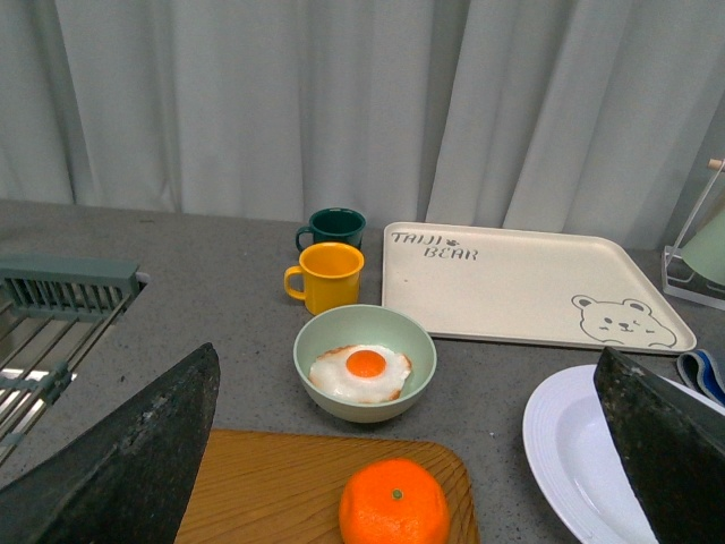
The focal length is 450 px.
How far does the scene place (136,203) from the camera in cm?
76.0

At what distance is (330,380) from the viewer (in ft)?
1.405

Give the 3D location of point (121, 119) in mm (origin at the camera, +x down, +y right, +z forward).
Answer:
(-240, -363, 677)

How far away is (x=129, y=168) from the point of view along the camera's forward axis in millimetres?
723

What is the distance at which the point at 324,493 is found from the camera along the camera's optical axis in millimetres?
347

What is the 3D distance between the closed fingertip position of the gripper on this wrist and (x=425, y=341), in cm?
35.2

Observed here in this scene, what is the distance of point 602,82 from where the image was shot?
1.954 feet

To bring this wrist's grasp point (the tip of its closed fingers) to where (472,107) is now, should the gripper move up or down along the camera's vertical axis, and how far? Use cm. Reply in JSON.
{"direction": "up", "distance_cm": 25.6}

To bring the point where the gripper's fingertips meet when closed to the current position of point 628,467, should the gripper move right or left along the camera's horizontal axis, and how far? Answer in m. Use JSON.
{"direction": "right", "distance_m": 0.042}

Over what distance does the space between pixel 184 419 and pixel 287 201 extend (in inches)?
26.73

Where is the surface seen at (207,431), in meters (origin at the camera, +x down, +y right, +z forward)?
(0.032, -0.032, 0.094)

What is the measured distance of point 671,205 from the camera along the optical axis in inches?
27.22

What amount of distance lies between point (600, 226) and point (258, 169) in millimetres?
557

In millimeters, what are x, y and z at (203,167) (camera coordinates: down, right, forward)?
(-177, -252, 716)

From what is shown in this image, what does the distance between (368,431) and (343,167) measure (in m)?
0.429

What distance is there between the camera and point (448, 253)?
69.6 centimetres

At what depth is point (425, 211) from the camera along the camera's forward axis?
745mm

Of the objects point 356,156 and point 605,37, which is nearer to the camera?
point 605,37

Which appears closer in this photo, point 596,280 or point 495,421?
point 495,421

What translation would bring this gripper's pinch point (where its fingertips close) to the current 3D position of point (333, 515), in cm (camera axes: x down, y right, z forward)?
(15.7, -3.1, 23.3)

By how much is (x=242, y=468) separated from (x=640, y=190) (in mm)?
671

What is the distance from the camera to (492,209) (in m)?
0.733

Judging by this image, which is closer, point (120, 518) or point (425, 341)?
point (120, 518)

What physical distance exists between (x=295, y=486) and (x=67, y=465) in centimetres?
31.8

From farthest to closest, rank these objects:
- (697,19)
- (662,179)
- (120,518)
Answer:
1. (662,179)
2. (697,19)
3. (120,518)

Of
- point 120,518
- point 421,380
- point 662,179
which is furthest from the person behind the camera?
point 662,179

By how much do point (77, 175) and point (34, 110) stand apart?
112 millimetres
